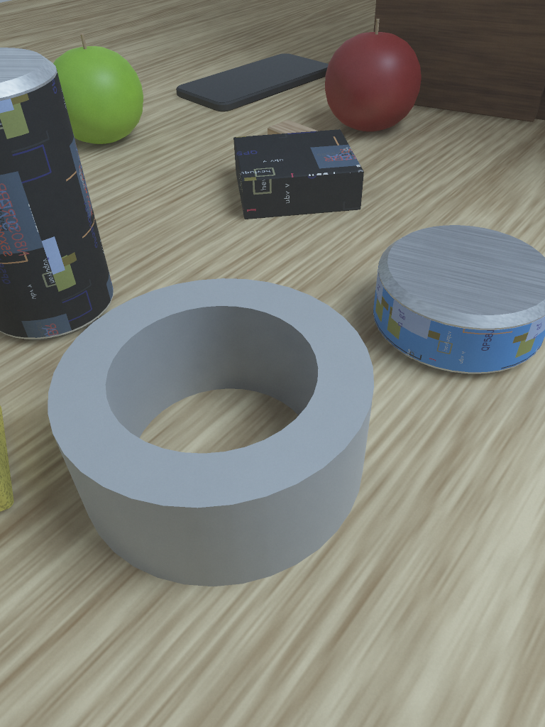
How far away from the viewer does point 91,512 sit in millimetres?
201

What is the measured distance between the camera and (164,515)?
0.558 feet

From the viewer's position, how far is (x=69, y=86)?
43.3 centimetres

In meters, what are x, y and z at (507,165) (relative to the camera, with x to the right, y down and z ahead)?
(0.178, -0.150, 0.436)

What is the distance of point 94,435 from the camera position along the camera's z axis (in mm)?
186

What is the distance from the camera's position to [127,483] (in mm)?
172

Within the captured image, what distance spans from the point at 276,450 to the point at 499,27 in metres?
0.445

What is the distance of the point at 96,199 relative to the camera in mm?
412

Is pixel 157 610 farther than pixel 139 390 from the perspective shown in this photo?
No

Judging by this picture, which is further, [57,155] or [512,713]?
[57,155]

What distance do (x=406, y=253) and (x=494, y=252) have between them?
0.142 ft

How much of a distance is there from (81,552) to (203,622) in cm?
5.3

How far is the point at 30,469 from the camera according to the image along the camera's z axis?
0.777 feet

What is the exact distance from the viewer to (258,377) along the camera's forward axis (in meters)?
0.259

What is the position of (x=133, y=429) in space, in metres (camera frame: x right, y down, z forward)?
(-0.058, 0.028, 0.241)

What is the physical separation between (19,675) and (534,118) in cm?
52.8

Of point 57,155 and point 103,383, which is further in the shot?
point 57,155
